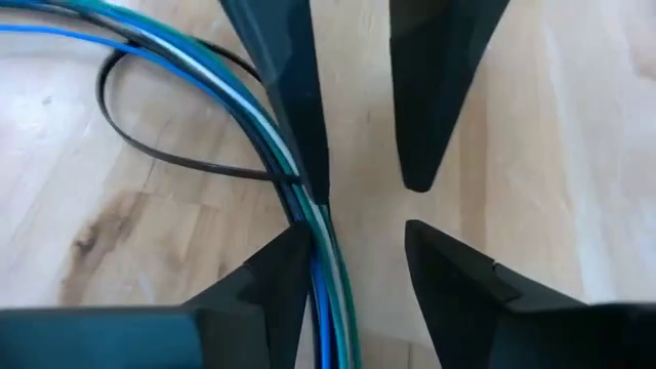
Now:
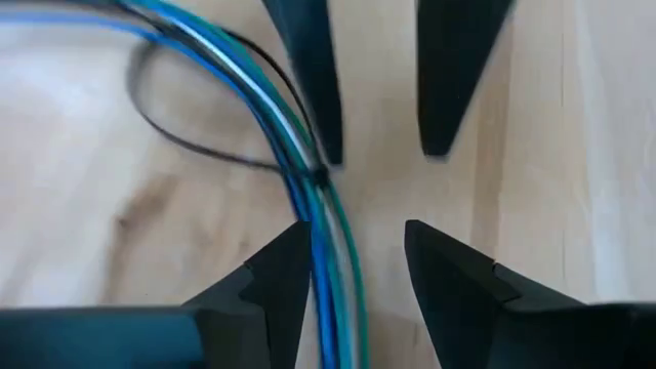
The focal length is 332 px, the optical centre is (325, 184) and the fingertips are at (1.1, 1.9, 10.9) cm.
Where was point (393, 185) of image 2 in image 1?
[378, 199]
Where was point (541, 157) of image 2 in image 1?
[524, 167]
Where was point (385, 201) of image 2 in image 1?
[370, 216]
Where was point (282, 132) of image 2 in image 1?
[268, 140]
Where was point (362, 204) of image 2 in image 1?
[346, 218]
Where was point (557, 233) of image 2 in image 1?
[543, 238]
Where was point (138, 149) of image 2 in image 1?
[107, 163]
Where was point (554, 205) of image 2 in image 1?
[538, 212]
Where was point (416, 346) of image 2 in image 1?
[409, 366]
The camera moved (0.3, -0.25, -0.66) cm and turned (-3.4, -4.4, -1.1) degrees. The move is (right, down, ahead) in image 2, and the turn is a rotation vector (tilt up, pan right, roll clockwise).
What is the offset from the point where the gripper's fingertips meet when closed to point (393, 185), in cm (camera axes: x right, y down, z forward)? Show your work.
In image 1: (378, 199)
Lens distortion: small
With the camera's turn undone = (378, 199) rotated by (3.4, 4.4, 1.1) degrees = (404, 181)
Disparity in x = 404 - 393 = 11 px
Pixels from centre = 404 - 325 = 79 px
Depth = (focal length * move right - pixels from centre * move ahead) / disparity = (332 * 0.3 - 79 * (-0.66)) / 11 = (99.6 - (-52.14)) / 11 = 151.74 / 11 = 13.8 cm
Right of the camera = (x - centre x) * depth / focal length = (393 - 325) * 13.8 / 332 = 2.8 cm
Down from the camera = (y - centre y) * depth / focal length = (185 - 184) * 13.8 / 332 = 0.0 cm
Offset = (right, down, depth) - fingertips = (2.8, 0.0, 13.8) - (1.1, 1.9, 10.9) = (1.7, -1.9, 2.9) cm
Would closing now pinch that exact spot? no
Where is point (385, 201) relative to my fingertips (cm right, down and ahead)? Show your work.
In image 1: (370, 216)
Lens distortion: small
With the camera's turn undone = (370, 216) rotated by (3.4, 4.4, 1.1) degrees = (396, 198)
Disparity in x = 396 - 385 = 11 px
Pixels from centre = 396 - 325 = 71 px
Depth = (focal length * move right - pixels from centre * move ahead) / disparity = (332 * 0.3 - 71 * (-0.66)) / 11 = (99.6 - (-46.86)) / 11 = 146.46 / 11 = 13.3 cm
Right of the camera = (x - centre x) * depth / focal length = (385 - 325) * 13.3 / 332 = 2.4 cm
Down from the camera = (y - centre y) * depth / focal length = (201 - 184) * 13.3 / 332 = 0.7 cm
Offset = (right, down, depth) - fingertips = (2.4, 0.7, 13.3) - (1.1, 1.9, 10.9) = (1.3, -1.2, 2.4) cm
Would closing now pinch that exact spot? no
